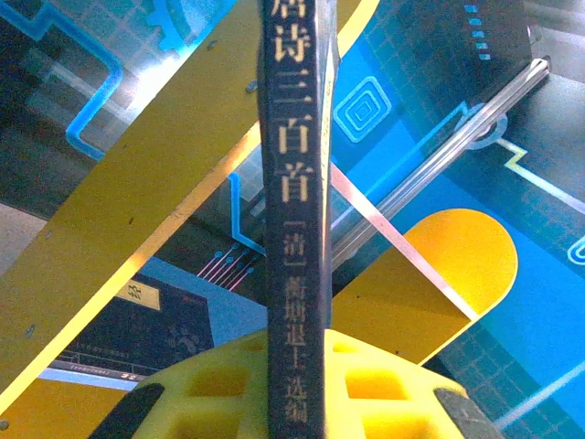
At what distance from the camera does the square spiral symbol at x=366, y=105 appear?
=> 740 mm
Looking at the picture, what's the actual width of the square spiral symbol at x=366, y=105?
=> 113 mm
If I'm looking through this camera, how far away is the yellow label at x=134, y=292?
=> 357 mm
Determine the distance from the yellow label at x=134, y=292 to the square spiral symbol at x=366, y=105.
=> 584 mm
